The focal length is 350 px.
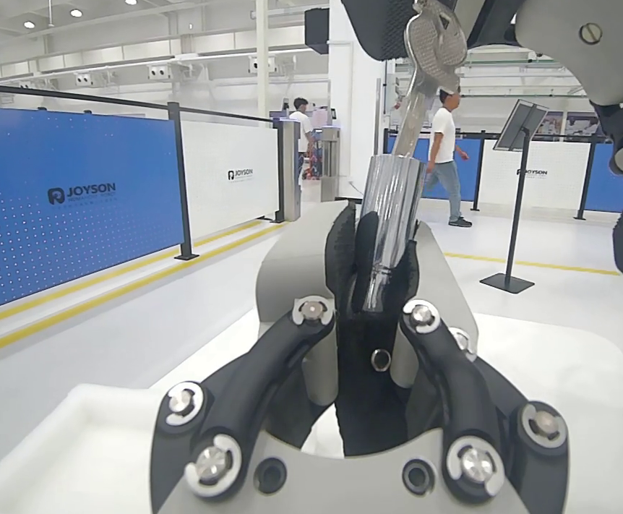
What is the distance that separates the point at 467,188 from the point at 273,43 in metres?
3.83

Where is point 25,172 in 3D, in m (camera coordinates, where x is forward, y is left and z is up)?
(1.810, 1.452, 0.428)

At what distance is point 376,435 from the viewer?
0.11 meters

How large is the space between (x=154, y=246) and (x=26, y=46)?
5542 mm

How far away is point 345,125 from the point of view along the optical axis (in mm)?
4932

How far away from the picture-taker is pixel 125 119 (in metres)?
2.23

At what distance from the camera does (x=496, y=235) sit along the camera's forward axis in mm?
3591

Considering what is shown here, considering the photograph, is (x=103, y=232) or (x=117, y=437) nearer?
(x=117, y=437)

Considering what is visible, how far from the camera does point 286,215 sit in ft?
13.83

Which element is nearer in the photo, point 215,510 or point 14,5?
point 215,510

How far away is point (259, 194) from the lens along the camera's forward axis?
375.6 centimetres

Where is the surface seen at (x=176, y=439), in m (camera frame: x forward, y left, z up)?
(0.070, 0.026, -0.035)

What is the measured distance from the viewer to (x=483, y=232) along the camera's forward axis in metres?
3.72

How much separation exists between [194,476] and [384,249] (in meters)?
0.08

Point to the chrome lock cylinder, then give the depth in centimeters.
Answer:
(387, 227), 11.1 centimeters

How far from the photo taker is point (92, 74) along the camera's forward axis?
18.037 ft

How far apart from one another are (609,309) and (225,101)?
5602 millimetres

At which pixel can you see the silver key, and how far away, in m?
(434, 51), 0.103 m
